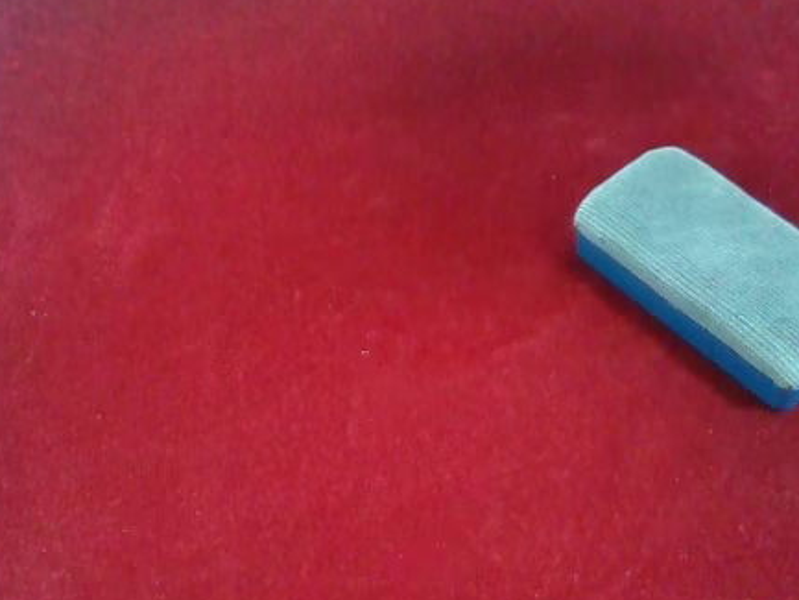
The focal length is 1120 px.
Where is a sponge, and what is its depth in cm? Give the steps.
Pixel: (777, 311)
Opposite edges: (679, 332), (773, 212)
Span in pixels = sqrt((773 - 679)^2 + (332 - 212)^2) = 152 px
Physical span: about 5.6 cm
Distance from the camera = focal length * physical span / span in pixels = 1120 * 5.6 / 152 = 41.3 cm
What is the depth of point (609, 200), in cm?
43.5
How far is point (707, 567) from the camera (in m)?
0.378
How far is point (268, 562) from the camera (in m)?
0.394
